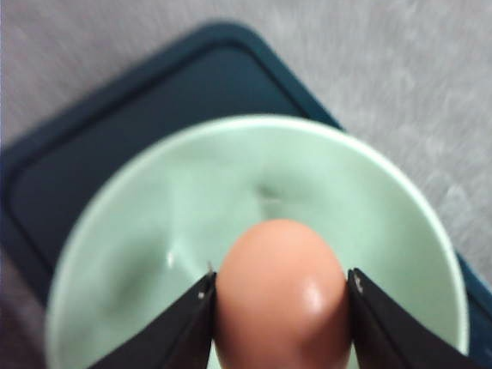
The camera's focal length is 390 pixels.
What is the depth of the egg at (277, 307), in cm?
10.8
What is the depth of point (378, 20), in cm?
23.7
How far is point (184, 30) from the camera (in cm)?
22.4
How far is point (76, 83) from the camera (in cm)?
21.0
